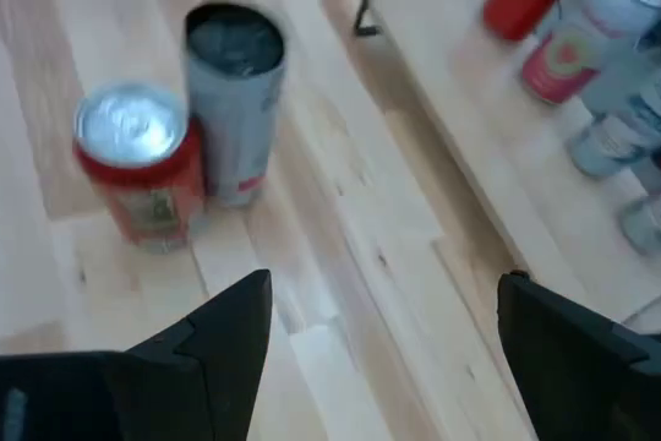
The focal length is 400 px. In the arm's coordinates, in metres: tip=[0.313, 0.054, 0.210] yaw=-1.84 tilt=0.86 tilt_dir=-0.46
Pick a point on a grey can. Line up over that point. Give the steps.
Grey can: at (235, 99)
Spot straight below the gripper: (306, 378)
Error right in the picture ≈ -0.062 m
Error up in the picture ≈ 0.121 m
Picture right, in the arm's axes = (cos(yaw), sin(yaw)) = (cos(-1.84), sin(-1.84)) = (-0.266, -0.964)
Picture up, in the arm's axes = (-sin(yaw), cos(yaw)) = (0.964, -0.266)
Move = error right × picture right + error up × picture up = -0.062 × (-0.266, -0.964) + 0.121 × (0.964, -0.266) = (0.133, 0.028) m
Target = tip + move = (0.313, 0.054) + (0.133, 0.028) = (0.446, 0.082) m
Length of the move = √(0.133² + 0.028²) = 0.136 m
Already lined up (within 0.02 m)? 0.136 ≥ 0.02, so no
